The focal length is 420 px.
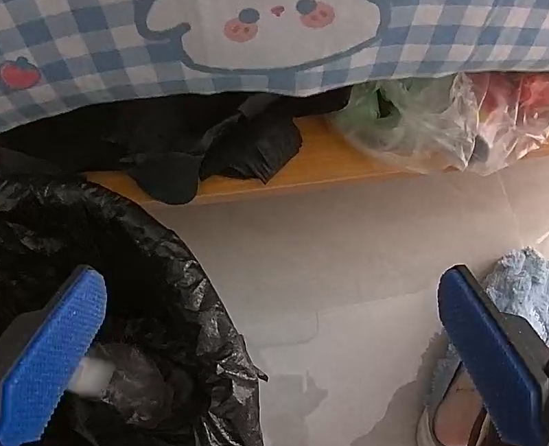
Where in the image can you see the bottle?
[92,376]

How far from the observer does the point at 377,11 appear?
17.8 cm

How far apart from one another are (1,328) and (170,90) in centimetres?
28.2

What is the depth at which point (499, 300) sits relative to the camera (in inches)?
16.05

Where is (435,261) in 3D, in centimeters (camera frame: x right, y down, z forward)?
(19.5, 5.1, 49.2)

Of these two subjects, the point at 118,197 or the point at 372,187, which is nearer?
the point at 118,197

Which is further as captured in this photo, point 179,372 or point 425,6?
point 179,372

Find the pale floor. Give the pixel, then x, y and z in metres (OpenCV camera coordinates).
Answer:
(354, 257), at (0.094, 0.042, 0.497)

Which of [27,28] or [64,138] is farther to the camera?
[64,138]

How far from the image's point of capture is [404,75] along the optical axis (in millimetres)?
230

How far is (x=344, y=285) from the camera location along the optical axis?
1.593 ft

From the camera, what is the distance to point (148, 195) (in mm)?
348

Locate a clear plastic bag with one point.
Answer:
(484, 119)

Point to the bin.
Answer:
[196,292]

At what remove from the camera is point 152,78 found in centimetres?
20.8

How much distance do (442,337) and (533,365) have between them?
42.9 centimetres

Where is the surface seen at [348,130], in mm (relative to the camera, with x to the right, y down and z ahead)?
(62, -76, 342)

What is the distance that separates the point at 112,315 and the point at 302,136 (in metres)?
0.255

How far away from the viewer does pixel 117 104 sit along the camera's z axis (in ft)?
1.080

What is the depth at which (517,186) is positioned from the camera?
0.529m

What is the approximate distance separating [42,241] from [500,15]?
336 mm
